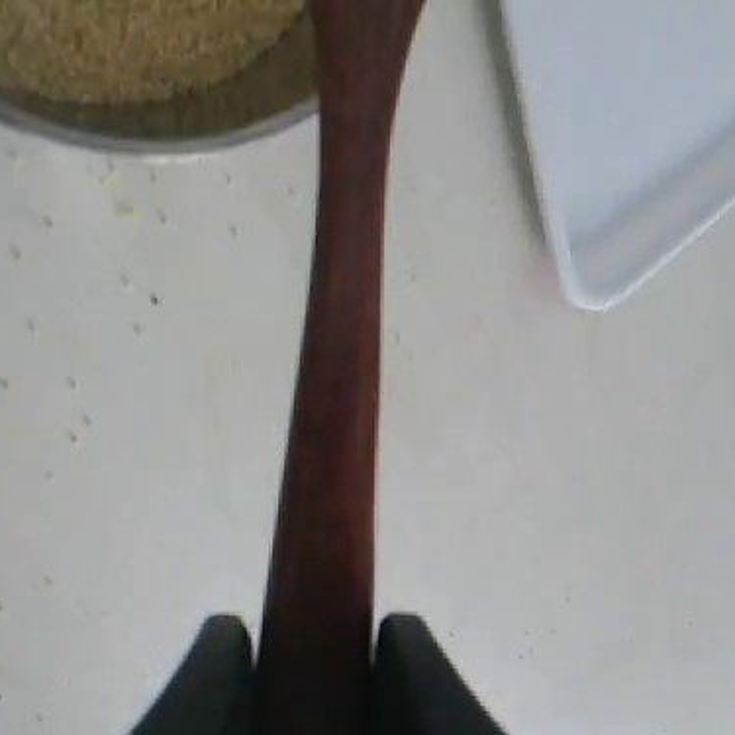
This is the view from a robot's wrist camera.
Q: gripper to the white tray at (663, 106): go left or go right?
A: right
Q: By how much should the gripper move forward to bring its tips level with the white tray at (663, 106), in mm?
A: roughly 265 mm
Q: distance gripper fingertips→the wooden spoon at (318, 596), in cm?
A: roughly 1.9 cm
